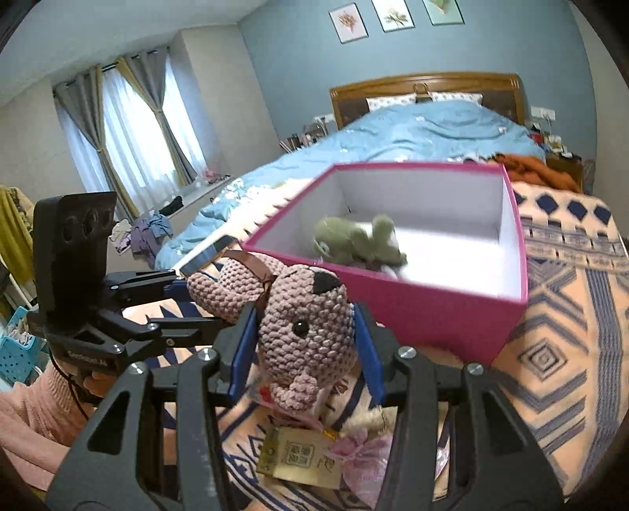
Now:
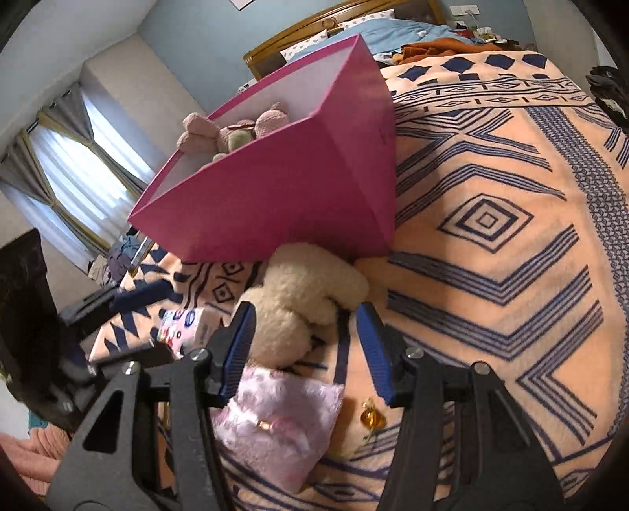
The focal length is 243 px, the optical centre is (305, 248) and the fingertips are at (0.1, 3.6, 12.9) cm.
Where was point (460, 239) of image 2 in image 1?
[528, 369]
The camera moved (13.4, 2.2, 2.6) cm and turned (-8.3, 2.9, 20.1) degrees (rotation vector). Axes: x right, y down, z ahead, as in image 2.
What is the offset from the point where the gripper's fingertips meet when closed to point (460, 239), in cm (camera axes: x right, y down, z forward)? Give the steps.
Same point in image 1: (528, 369)
Lens distortion: too large to triangulate
Estimated depth ≈ 13.1 cm
Right of the camera ≈ 9.9 cm
Down from the camera ≈ -0.5 cm
From the fingertips = (right, down, depth) − fingertips = (9.9, -0.5, 13.1) − (0.1, 3.6, 12.9) = (9.8, -4.1, 0.2) cm
Between the fingers? no
